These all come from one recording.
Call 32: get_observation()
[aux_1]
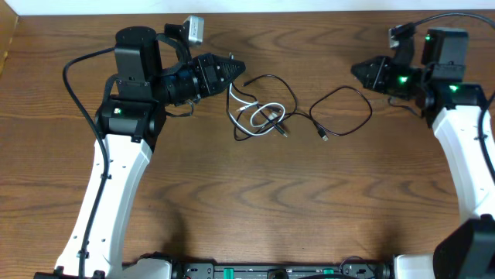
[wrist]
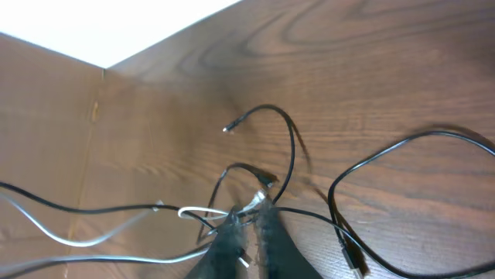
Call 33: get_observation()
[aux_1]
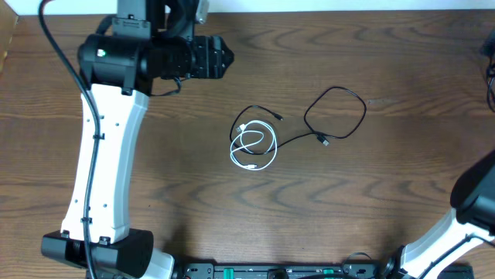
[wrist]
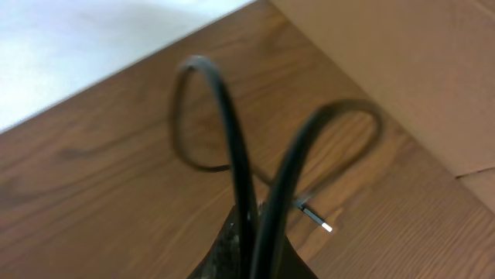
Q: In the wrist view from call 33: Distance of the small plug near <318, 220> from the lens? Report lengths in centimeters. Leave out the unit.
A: 30.4
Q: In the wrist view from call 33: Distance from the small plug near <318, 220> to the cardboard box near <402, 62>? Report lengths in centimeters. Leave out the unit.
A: 21.9
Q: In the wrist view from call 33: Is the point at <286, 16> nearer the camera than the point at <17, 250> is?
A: No.
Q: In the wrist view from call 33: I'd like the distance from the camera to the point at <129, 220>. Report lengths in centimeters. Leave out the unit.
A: 28.5
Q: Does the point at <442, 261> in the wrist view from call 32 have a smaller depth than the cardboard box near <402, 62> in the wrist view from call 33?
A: Yes.
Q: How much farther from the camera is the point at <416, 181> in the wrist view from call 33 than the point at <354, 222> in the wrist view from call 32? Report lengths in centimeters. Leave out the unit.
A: 5.5
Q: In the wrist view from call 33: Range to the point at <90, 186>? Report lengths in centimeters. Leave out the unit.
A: 29.5
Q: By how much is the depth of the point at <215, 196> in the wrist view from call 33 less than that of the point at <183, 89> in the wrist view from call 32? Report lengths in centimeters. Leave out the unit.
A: 25.5
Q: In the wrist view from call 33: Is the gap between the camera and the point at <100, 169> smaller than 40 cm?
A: Yes.
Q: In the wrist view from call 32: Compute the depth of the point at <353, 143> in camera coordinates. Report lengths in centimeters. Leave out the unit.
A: 29.6
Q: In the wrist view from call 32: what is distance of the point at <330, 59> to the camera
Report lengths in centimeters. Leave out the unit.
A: 33.4
